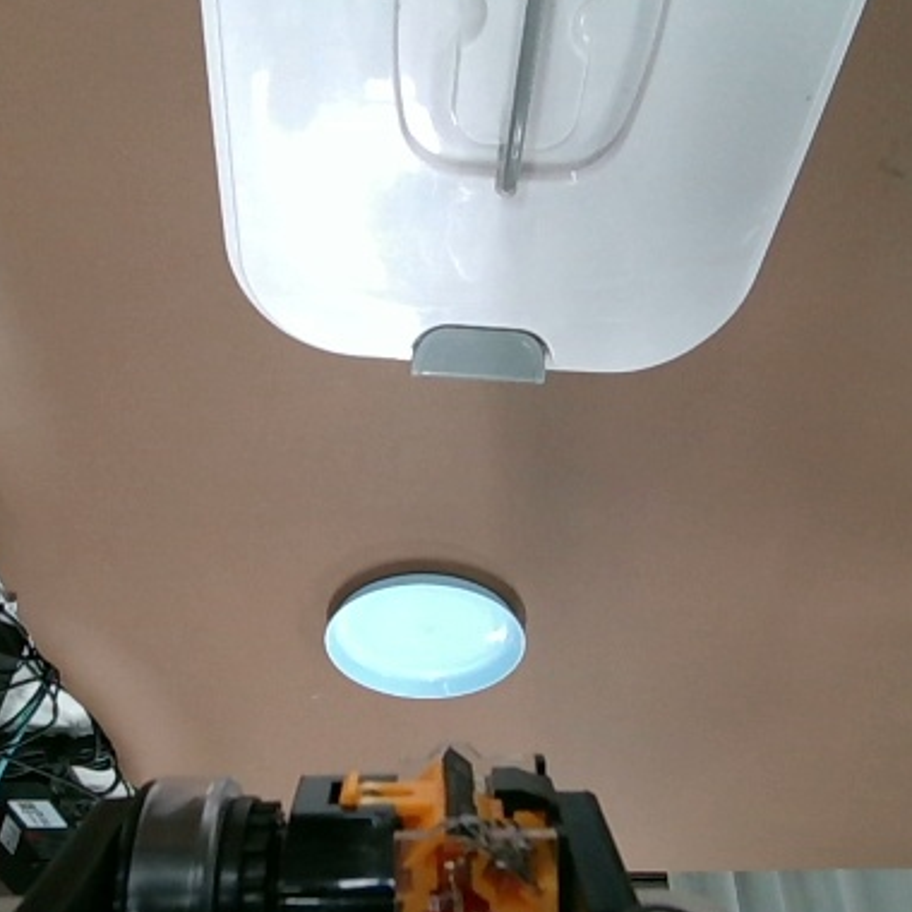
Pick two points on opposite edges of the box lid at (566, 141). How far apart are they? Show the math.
True span ~ 23.7 cm
Endpoints: (214, 141), (810, 141)
Span in pixels = 810 - 214 = 596 px
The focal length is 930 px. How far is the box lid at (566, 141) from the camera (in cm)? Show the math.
Distance = focal length * true span / span in pixels = 930 * 23.7 / 596 = 37.0 cm
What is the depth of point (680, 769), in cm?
106.5
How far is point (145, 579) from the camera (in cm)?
83.0
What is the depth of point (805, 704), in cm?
95.5
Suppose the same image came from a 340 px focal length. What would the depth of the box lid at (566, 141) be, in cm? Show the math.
Distance = focal length * true span / span in pixels = 340 * 23.7 / 596 = 13.5 cm
